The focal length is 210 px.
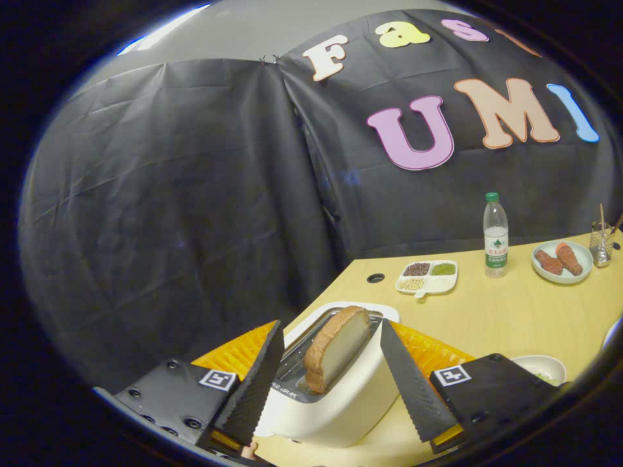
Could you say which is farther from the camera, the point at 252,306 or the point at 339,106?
the point at 339,106

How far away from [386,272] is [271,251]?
41.8 cm

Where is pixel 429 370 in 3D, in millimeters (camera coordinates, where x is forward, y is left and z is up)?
(65, -51, -71)

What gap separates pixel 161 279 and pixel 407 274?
73.9 cm

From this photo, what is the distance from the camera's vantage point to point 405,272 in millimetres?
584

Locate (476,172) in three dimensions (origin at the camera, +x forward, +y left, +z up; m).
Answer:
(0.559, -0.575, 0.260)

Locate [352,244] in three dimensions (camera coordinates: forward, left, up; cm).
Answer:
(94.5, -18.2, -5.8)

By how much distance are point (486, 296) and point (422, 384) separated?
1.531 ft

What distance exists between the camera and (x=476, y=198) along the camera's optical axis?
59.6 centimetres

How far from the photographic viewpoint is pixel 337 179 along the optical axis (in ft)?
2.94

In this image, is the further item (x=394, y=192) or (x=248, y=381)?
(x=394, y=192)

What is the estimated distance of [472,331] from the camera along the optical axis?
0.891 feet

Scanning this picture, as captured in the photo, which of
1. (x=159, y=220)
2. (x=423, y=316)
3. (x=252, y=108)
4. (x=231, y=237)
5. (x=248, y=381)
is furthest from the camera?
(x=252, y=108)

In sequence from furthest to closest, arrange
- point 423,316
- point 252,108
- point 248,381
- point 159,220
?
1. point 252,108
2. point 159,220
3. point 423,316
4. point 248,381

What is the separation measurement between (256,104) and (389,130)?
1.944ft

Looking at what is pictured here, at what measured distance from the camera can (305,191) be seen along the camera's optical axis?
34.17 inches

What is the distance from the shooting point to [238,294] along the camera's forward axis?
674 mm

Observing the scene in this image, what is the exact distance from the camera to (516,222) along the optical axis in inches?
19.72

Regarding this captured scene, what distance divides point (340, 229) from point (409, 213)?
0.32 meters

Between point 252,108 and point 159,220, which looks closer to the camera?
point 159,220

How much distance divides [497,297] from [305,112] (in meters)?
1.10

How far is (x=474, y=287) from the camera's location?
39.6 cm

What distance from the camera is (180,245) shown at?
22.30 inches
